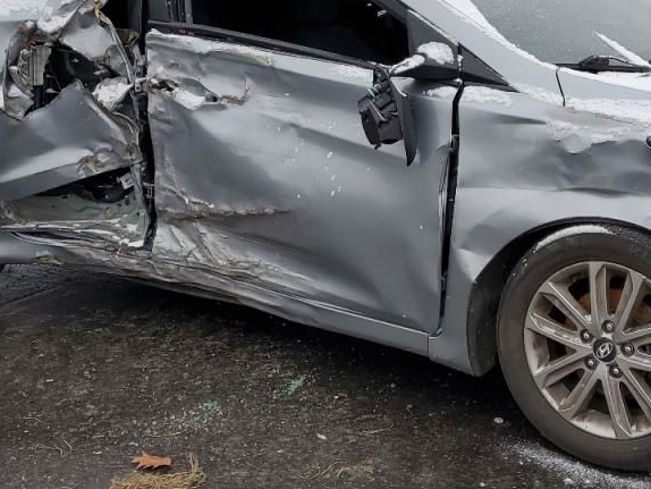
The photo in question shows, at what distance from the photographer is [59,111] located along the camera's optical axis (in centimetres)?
399

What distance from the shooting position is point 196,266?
382 cm

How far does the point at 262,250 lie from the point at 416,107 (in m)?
0.81

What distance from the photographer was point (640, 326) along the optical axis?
288 centimetres

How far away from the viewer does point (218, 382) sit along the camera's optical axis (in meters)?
3.77

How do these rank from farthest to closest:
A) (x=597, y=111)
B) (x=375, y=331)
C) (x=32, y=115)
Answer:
(x=32, y=115) > (x=375, y=331) > (x=597, y=111)

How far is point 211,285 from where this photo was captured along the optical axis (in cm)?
382

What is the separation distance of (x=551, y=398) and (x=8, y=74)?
7.60 feet

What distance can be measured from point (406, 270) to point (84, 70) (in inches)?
58.9

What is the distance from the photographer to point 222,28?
12.1 feet

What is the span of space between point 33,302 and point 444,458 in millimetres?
2211

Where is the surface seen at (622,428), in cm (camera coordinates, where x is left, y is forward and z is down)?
(-84, 298, 52)

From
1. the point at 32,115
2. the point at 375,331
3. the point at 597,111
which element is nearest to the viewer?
the point at 597,111

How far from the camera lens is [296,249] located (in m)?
3.53

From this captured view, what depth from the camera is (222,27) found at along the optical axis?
145 inches

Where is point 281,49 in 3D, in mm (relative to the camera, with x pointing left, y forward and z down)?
(143, 3509, -646)

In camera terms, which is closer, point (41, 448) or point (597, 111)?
point (597, 111)

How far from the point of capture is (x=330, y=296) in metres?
3.49

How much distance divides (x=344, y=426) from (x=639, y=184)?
1.25 meters

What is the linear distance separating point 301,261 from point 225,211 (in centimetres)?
34

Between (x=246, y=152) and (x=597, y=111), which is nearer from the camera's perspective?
(x=597, y=111)

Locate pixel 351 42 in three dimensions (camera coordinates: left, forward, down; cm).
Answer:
(-8, 342, -66)
